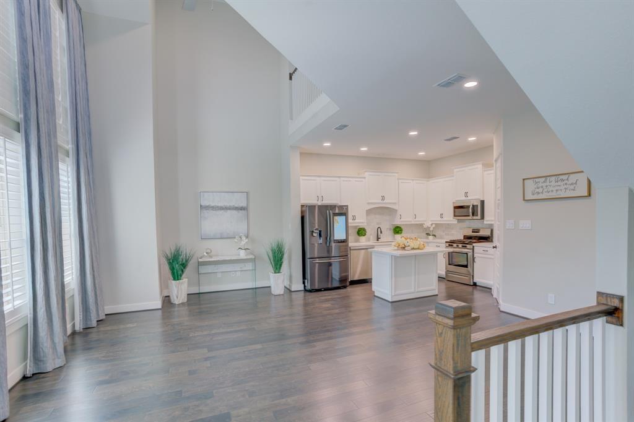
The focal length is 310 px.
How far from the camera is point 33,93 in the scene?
9.34ft

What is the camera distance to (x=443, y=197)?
739cm

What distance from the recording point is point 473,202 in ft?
21.3

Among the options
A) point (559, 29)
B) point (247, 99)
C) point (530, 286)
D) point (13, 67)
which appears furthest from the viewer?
point (247, 99)

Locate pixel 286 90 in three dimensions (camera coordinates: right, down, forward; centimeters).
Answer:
(-60, -240, 618)

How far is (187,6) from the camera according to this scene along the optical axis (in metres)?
5.70

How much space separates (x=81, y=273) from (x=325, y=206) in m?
3.94

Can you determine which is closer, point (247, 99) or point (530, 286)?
point (530, 286)

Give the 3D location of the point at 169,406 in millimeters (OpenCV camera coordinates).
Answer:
(-1122, 1496, 2371)

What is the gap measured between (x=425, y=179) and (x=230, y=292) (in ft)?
17.4

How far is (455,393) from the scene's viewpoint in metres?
1.22

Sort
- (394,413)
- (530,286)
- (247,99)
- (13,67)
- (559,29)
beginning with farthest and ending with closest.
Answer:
(247,99) → (530,286) → (13,67) → (394,413) → (559,29)

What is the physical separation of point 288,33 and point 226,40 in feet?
13.9

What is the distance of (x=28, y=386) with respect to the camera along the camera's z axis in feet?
8.89

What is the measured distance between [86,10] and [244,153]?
10.2 feet

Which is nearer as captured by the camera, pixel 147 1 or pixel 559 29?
pixel 559 29

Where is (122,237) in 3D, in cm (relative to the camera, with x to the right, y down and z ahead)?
(-293, 40, 469)

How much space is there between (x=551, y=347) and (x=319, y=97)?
3957 millimetres

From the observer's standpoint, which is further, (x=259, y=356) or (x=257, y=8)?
(x=259, y=356)

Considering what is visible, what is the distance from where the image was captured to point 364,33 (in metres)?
2.49

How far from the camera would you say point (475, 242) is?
6344 millimetres

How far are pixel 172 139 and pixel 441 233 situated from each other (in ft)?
20.9

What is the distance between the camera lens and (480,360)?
132 centimetres
